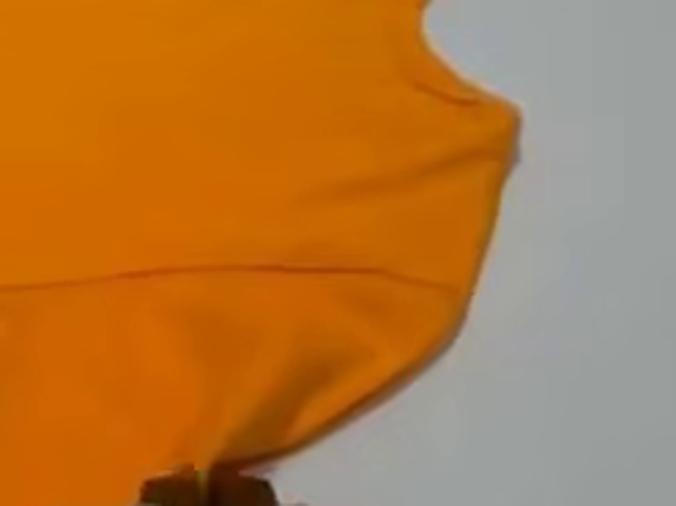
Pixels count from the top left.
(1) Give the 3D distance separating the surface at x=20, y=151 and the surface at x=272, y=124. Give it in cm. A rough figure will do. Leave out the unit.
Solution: 10
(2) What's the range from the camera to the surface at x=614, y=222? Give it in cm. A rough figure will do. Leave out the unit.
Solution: 33
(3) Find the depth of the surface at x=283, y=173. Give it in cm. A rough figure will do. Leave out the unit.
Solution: 34
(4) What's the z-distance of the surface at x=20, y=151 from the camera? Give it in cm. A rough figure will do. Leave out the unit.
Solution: 35
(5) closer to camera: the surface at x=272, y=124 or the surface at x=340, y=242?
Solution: surface at x=340, y=242
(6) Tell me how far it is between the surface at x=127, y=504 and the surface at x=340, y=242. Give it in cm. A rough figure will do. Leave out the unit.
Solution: 12
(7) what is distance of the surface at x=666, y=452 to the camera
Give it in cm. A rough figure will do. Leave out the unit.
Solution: 25
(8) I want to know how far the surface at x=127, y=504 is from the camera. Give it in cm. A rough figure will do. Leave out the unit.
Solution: 22
